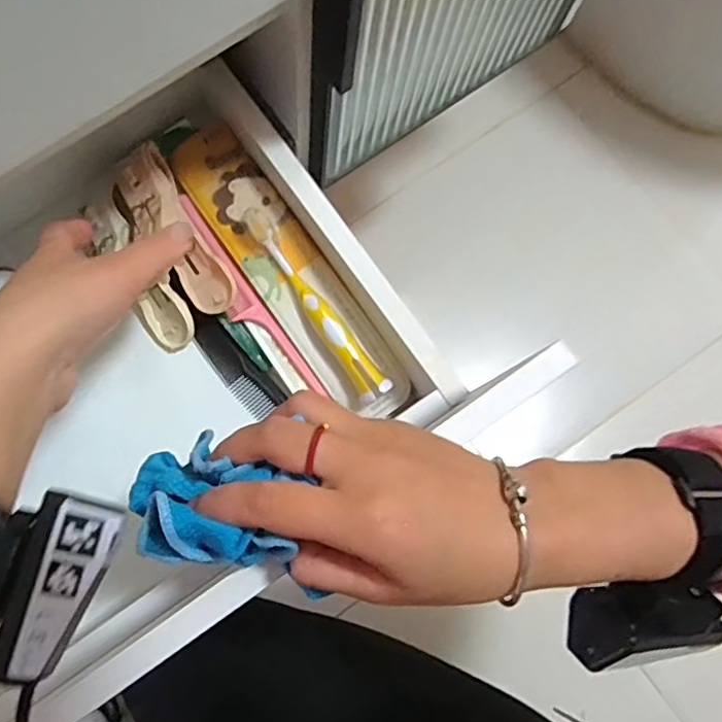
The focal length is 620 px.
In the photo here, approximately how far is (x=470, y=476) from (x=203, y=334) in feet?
0.766

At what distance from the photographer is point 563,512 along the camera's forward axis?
0.866ft

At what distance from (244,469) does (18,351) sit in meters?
0.103

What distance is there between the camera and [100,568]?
21.7cm

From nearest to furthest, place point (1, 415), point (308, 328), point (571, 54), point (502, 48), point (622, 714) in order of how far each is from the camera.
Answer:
point (1, 415) → point (308, 328) → point (502, 48) → point (622, 714) → point (571, 54)

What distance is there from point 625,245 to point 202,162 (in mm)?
701

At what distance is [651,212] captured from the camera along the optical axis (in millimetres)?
918

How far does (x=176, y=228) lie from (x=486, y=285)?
0.745m

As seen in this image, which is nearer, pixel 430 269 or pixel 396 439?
pixel 396 439

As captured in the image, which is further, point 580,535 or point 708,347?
point 708,347

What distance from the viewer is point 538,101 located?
0.910 meters

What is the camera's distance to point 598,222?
0.938 m

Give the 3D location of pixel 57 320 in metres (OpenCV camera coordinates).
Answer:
(-0.128, -0.017, 0.247)

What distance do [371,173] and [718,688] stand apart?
77.3cm

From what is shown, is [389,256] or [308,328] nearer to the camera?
[308,328]

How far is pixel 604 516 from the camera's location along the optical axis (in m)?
0.264

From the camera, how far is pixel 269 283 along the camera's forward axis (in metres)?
0.418

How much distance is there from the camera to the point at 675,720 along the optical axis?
0.749 meters

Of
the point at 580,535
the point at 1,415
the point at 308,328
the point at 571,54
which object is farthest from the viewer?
the point at 571,54

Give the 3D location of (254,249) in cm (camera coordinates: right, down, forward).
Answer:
(-7.4, -7.5, 42.1)

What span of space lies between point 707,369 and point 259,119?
0.814 meters

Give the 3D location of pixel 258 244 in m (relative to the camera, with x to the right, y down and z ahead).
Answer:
(-0.072, -0.079, 0.421)

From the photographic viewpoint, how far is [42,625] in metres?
0.203
